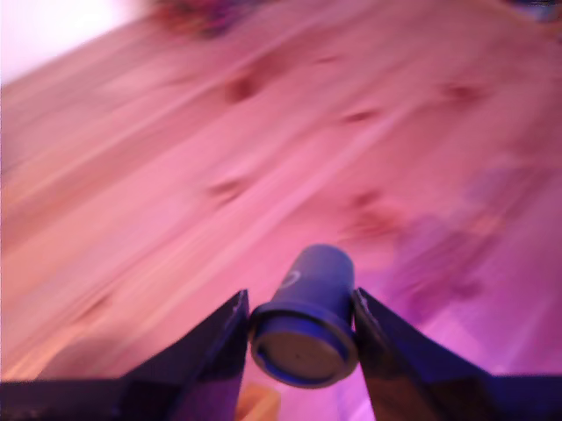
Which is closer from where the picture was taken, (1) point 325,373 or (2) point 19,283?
(1) point 325,373

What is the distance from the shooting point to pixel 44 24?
17.15 inches

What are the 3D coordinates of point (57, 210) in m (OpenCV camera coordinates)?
(-0.202, -0.003, 0.355)

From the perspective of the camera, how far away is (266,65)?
1.527 feet

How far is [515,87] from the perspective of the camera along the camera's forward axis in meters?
0.42

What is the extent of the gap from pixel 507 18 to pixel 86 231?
1.767 ft

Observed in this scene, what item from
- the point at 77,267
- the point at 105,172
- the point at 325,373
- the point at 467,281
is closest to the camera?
the point at 325,373

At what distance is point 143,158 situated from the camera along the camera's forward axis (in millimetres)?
389

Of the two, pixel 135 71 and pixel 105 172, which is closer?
pixel 105 172

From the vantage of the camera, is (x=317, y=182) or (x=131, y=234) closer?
(x=131, y=234)

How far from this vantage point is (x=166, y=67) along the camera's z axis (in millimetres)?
471

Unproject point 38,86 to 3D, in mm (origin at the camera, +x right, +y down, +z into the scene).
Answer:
(-286, -149, 463)

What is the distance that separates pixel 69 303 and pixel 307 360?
0.858ft

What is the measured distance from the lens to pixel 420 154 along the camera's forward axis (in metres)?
0.38

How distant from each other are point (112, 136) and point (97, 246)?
131 mm

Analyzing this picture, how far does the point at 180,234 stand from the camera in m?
0.34

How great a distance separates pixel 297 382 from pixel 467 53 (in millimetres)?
464

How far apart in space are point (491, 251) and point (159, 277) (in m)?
0.26

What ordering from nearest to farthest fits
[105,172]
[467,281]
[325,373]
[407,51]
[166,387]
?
[166,387], [325,373], [467,281], [105,172], [407,51]

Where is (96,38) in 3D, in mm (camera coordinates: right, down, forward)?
(-237, -223, 503)

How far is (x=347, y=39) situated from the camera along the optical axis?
1.603ft

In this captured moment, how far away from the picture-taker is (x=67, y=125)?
421mm

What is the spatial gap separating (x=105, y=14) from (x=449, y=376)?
1.781ft
